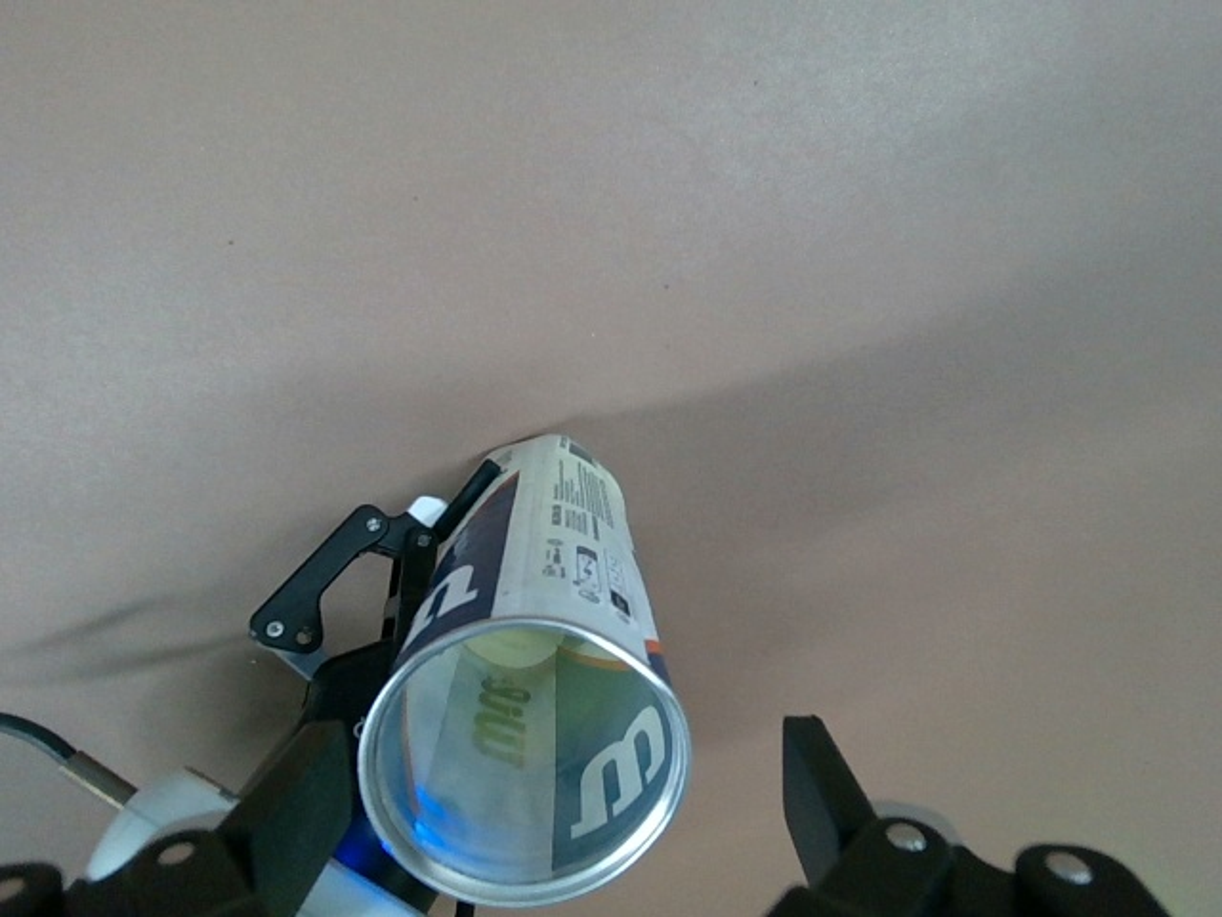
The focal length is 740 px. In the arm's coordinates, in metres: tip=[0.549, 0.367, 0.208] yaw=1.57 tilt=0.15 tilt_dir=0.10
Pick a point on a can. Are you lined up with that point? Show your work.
Can: pixel (524, 759)
Where the gripper would land: (582, 473)
Offset right in the picture ≈ -0.016 m
Offset up in the picture ≈ -0.042 m
Picture right, in the arm's axes = (cos(yaw), sin(yaw)) = (cos(1.57), sin(1.57)) = (0.001, 1.000)
Picture up, in the arm's axes = (-sin(yaw), cos(yaw)) = (-1.000, 0.001)
Move = offset right · picture right + offset up · picture up = -0.016 · (0.001, 1.000) + (-0.042) · (-1.000, 0.001) = (0.042, -0.016) m
Target = tip + move = (0.549, 0.367) + (0.042, -0.016) = (0.591, 0.351) m
Length of the move = √(0.042² + (-0.016)²) = 0.045 m
Lined up (within 0.02 m)? 0.045 ≥ 0.02, so no
